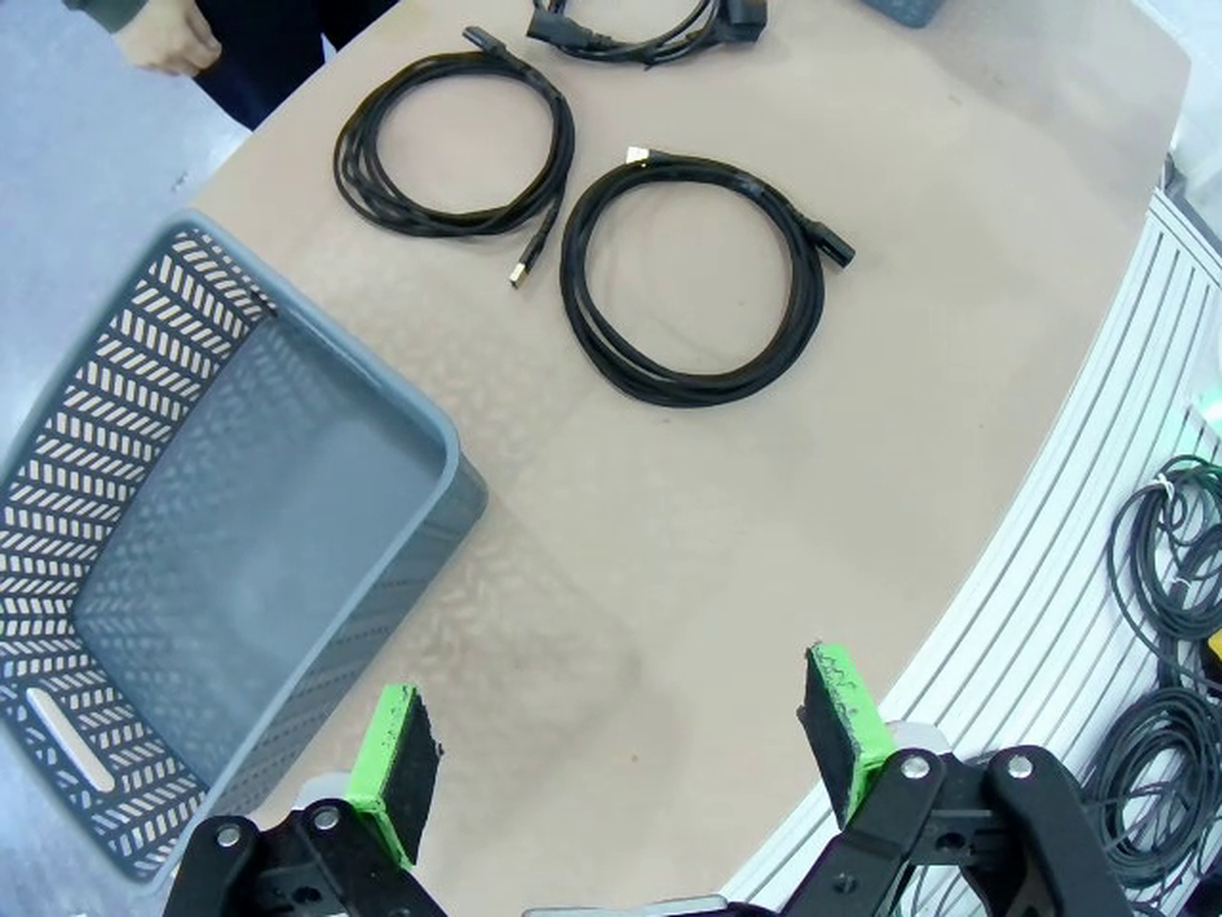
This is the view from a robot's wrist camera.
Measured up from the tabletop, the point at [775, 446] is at 0.0 centimetres.
